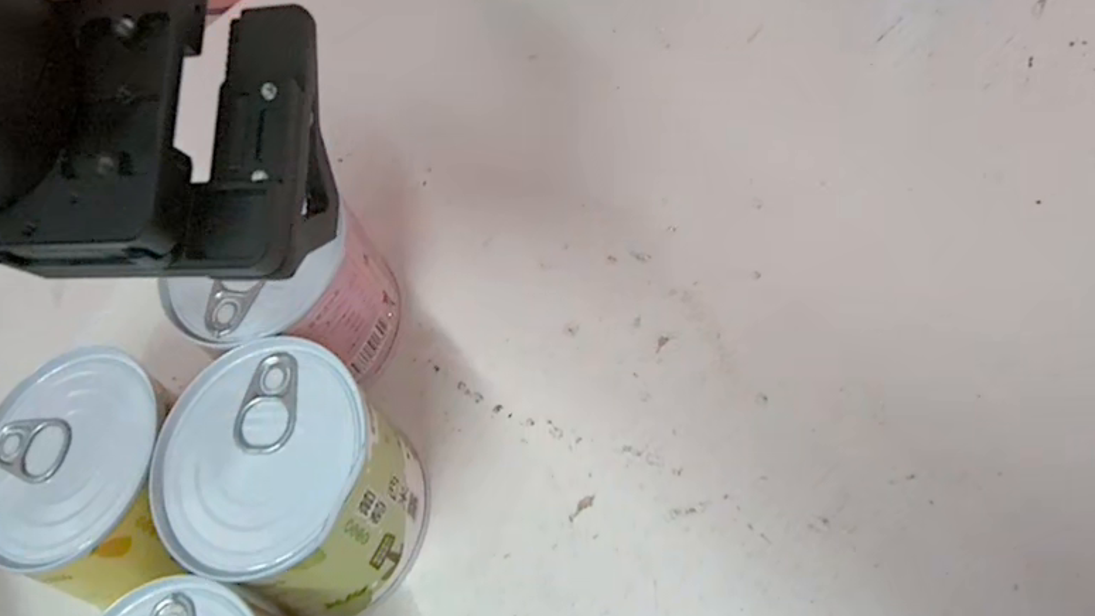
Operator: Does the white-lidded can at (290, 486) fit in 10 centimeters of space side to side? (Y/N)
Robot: Y
